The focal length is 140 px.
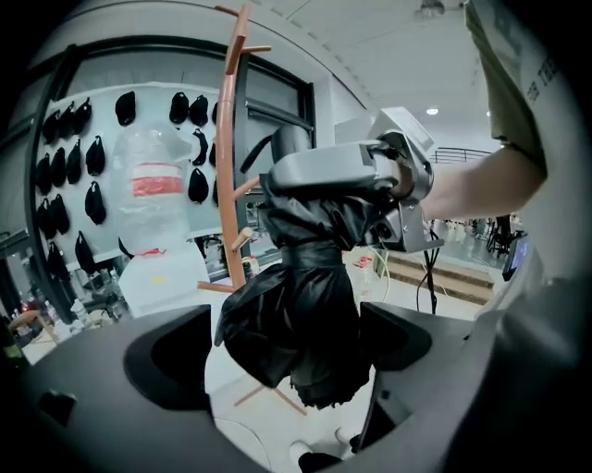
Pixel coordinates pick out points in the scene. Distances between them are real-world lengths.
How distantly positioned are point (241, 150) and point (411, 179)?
1.148 m

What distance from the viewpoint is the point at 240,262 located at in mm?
298

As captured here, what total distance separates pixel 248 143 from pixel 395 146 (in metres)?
1.236

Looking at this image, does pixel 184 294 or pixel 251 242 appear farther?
pixel 251 242

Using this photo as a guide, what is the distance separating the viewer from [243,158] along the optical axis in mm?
959

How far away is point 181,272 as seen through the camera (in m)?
0.375

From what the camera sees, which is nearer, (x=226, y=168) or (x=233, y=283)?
(x=226, y=168)

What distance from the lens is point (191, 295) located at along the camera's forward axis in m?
0.402

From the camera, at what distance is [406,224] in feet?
0.380

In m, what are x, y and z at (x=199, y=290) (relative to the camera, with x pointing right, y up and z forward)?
(-0.333, -0.191, 0.420)

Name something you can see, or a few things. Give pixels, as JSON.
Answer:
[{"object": "folded black fabric umbrella", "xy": [296, 324]}]

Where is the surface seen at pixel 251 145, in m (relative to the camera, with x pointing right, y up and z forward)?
(-0.359, 0.778, 1.032)

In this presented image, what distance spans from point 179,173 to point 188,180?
56.7cm

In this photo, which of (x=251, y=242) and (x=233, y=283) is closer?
(x=233, y=283)

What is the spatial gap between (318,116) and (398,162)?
1774 millimetres

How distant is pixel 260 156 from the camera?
1.111 meters

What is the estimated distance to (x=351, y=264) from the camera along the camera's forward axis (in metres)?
1.175

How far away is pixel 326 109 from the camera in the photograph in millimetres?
1208
